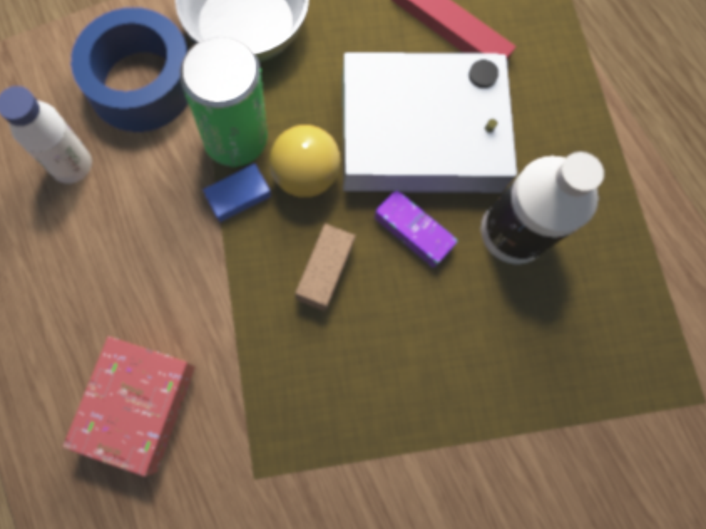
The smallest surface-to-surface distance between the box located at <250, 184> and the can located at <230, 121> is 0.8 cm.
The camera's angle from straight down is 16 deg.
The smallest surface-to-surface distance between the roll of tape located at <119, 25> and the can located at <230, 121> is 3.0 cm.
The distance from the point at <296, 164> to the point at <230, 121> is 7.0 cm.
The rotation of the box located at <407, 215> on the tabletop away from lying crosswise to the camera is 41 deg.
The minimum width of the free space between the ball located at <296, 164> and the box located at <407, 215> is 4.9 cm.
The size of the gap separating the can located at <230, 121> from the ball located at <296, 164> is 1.6 cm.
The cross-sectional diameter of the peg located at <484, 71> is 2.9 cm.
